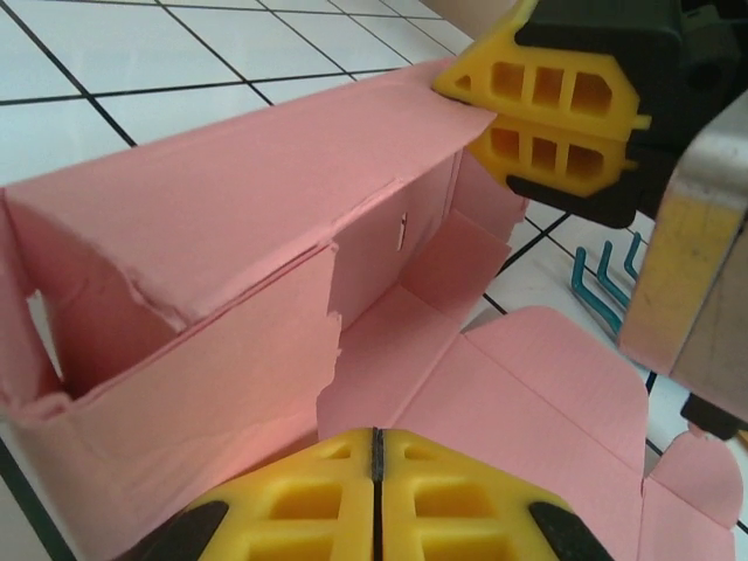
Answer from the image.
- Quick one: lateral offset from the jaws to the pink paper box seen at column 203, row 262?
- Left by 23 millimetres
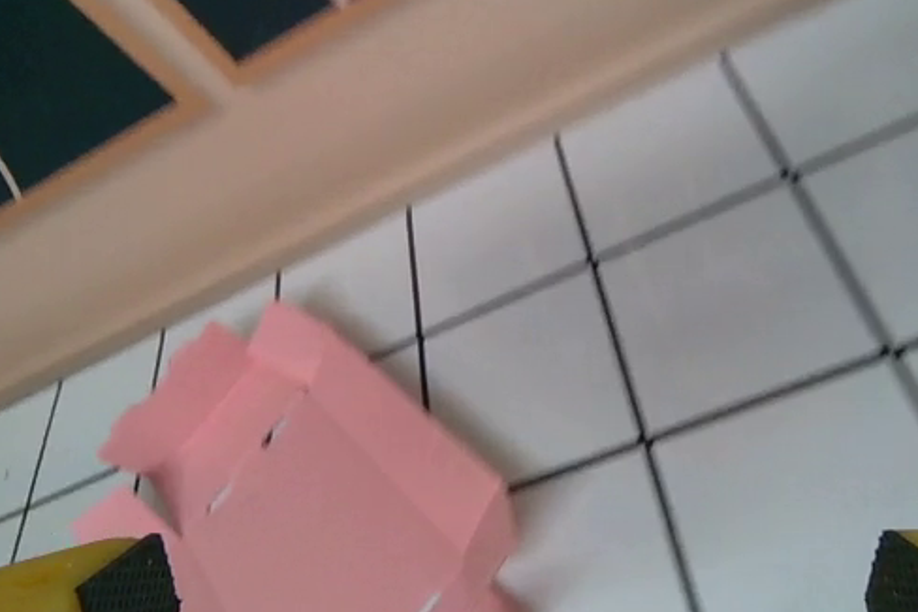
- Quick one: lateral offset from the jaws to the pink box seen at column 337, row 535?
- Left by 81 millimetres
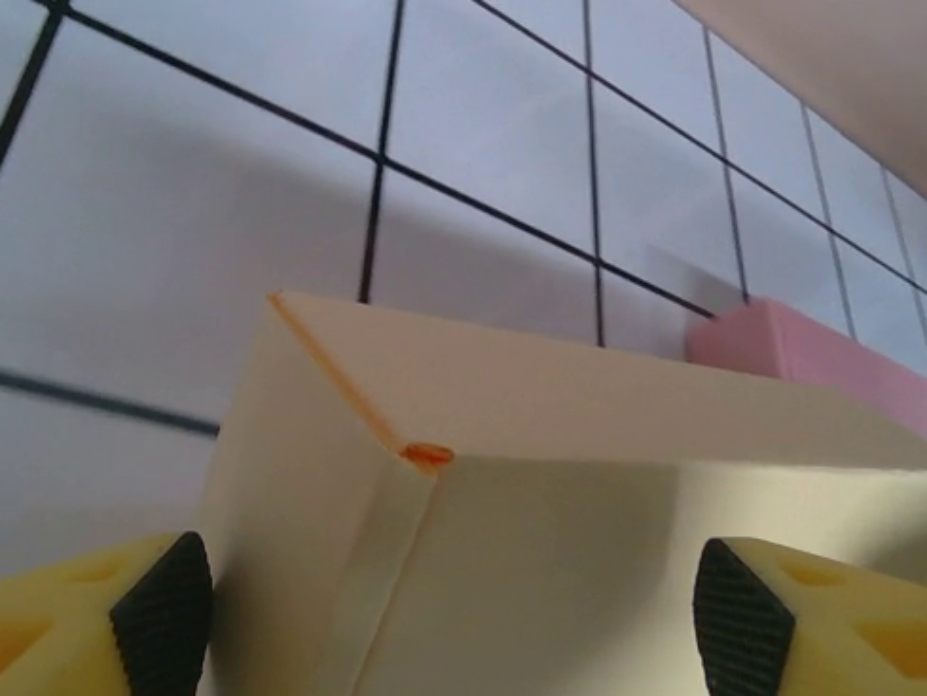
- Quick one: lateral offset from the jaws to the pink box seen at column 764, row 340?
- Right by 117 millimetres
